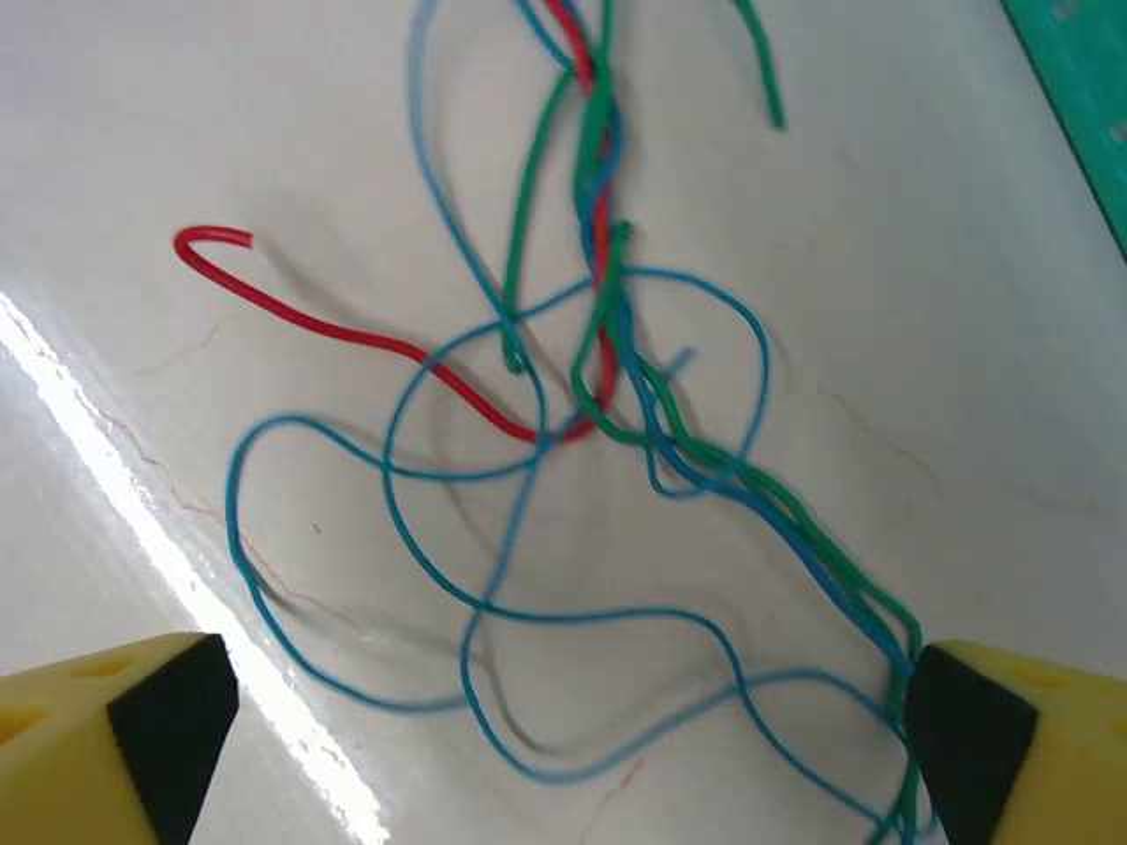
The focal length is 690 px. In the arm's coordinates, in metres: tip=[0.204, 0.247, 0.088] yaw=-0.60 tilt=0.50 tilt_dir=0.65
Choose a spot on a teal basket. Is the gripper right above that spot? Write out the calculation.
Teal basket: pixel (1075, 39)
Where the gripper would land: (516, 561)
Gap right in the image: about 0.132 m
Gap up in the image: about 0.128 m
Image right, in the arm's axes = (cos(yaw), sin(yaw)) = (cos(-0.60), sin(-0.60)) = (0.825, -0.565)
Image up, in the arm's axes = (-sin(yaw), cos(yaw)) = (0.565, 0.825)
Move = gap right * image right + gap up * image up = 0.132 * (0.825, -0.565) + 0.128 * (0.565, 0.825) = (0.181, 0.031) m
Target = tip + move = (0.204, 0.247) + (0.181, 0.031) = (0.385, 0.278) m
Length of the move = sqrt(0.181^2 + 0.031^2) = 0.184 m
Lined up (within 0.02 m)? 0.184 >= 0.02, so no
